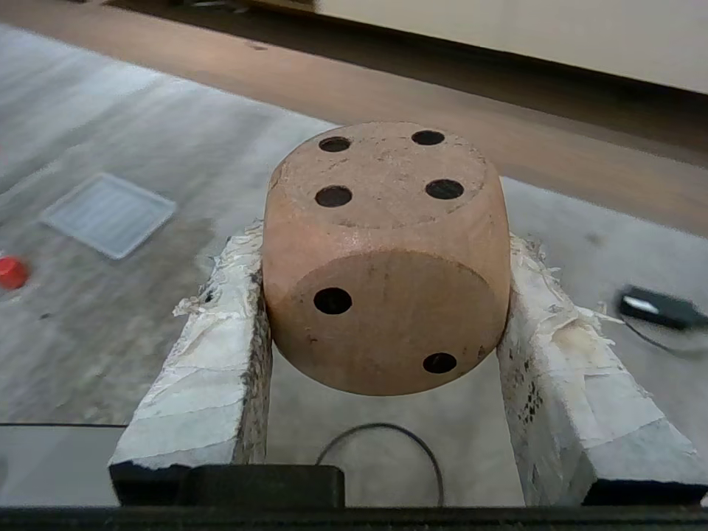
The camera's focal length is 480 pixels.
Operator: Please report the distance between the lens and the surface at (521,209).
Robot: It's roughly 104.1 centimetres from the lens.
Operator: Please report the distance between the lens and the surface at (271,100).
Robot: It's roughly 137.0 centimetres from the lens.
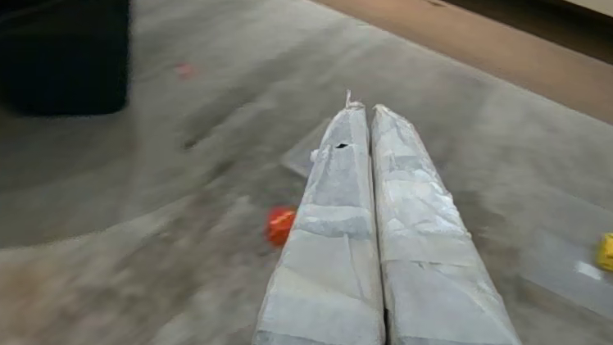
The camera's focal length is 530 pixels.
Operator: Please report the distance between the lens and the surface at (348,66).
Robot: It's roughly 134.1 centimetres from the lens.
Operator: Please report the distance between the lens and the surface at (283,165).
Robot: It's roughly 106.7 centimetres from the lens.
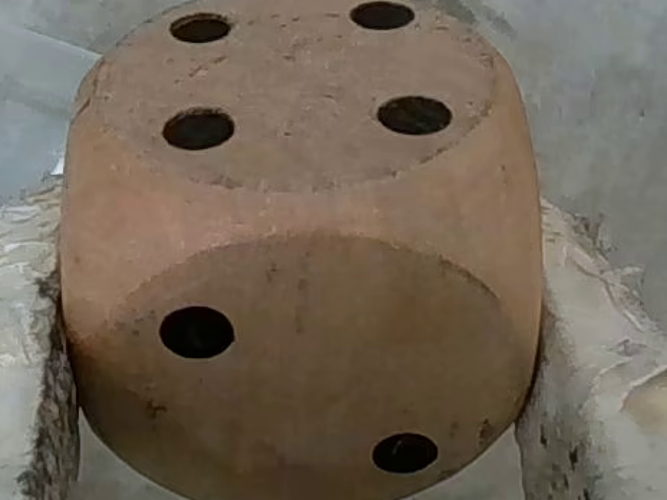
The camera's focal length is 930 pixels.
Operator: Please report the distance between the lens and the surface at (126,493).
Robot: It's roughly 69.1 centimetres from the lens.
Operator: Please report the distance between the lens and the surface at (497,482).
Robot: It's roughly 71.5 centimetres from the lens.
